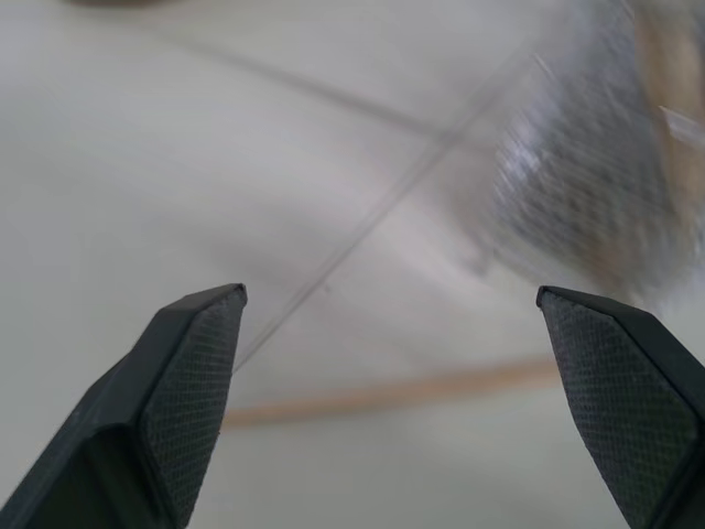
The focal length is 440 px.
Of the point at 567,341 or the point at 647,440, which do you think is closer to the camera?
the point at 647,440

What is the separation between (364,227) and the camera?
0.754 feet

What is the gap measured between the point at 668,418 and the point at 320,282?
0.540 ft

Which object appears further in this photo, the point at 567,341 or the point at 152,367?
the point at 567,341

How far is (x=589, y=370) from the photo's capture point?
0.269 feet

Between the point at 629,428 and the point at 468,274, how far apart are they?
14.0 cm

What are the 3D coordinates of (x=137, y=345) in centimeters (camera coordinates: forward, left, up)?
(6.8, 3.4, -1.2)

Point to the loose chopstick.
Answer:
[408,391]

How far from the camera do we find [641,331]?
72mm

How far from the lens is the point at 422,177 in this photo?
0.24 metres

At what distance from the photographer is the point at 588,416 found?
8.2 centimetres

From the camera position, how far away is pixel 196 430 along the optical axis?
0.238 ft

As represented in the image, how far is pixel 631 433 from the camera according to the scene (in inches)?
2.72

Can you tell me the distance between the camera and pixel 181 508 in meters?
0.07

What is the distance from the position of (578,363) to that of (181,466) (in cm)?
7.5

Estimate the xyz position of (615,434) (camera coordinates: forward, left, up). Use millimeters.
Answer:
(73, -44, -29)
